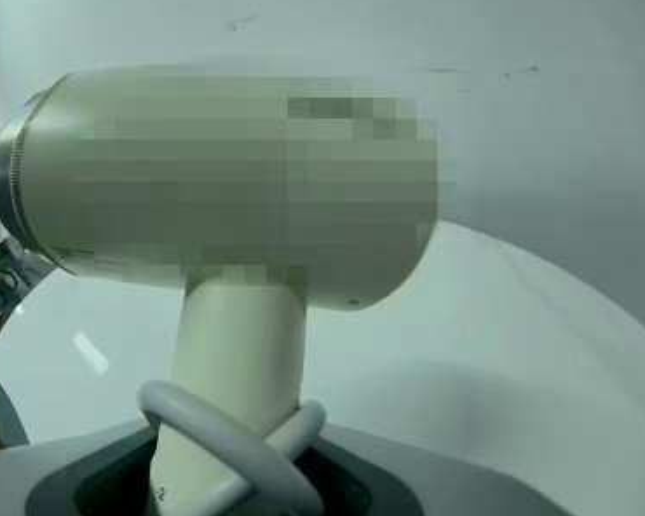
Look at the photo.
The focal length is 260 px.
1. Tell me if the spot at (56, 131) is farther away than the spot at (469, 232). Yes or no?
No
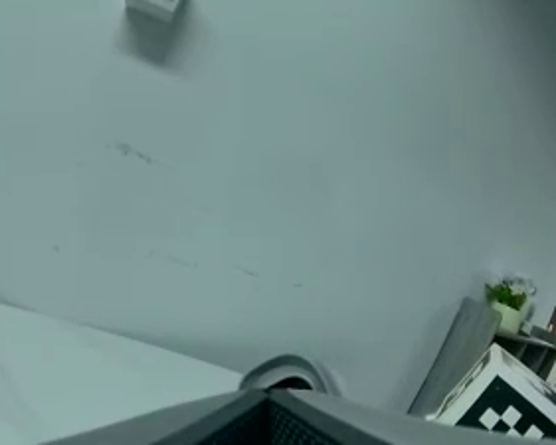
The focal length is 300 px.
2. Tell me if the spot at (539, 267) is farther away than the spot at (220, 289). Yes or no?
Yes
